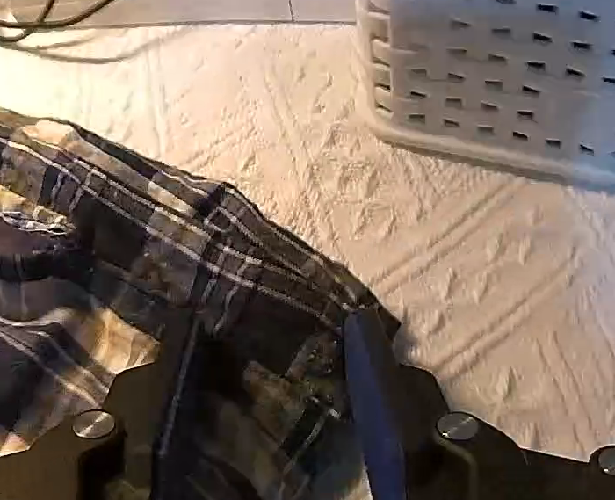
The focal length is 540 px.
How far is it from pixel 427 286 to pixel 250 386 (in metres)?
0.059

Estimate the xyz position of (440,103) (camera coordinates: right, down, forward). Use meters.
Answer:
(0.039, -0.042, 0.150)

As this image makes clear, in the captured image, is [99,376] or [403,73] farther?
[403,73]

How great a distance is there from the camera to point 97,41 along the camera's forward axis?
220mm

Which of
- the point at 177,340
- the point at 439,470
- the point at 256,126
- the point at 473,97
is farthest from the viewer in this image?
the point at 256,126

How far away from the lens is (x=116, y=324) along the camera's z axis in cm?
11.3

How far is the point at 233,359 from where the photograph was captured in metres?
0.113

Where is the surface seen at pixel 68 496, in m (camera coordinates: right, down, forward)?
(-0.032, 0.035, 0.064)

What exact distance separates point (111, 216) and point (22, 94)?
135 millimetres

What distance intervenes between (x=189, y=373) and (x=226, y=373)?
16 millimetres

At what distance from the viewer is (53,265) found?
112 millimetres

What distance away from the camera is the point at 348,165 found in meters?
0.169

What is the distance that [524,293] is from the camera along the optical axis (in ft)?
0.461

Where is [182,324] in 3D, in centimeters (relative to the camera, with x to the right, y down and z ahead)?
(-2.5, 1.5, 10.6)

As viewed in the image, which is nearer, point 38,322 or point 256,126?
point 38,322

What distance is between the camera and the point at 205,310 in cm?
11.5

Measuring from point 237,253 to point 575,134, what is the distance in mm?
102

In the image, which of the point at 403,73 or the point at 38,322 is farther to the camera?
the point at 403,73

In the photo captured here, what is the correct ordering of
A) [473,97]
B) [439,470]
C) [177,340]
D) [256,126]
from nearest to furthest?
1. [439,470]
2. [177,340]
3. [473,97]
4. [256,126]

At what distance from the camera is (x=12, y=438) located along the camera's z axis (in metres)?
0.095

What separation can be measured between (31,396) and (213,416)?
0.038 m

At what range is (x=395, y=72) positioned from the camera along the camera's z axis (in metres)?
0.147

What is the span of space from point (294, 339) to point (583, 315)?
0.263ft
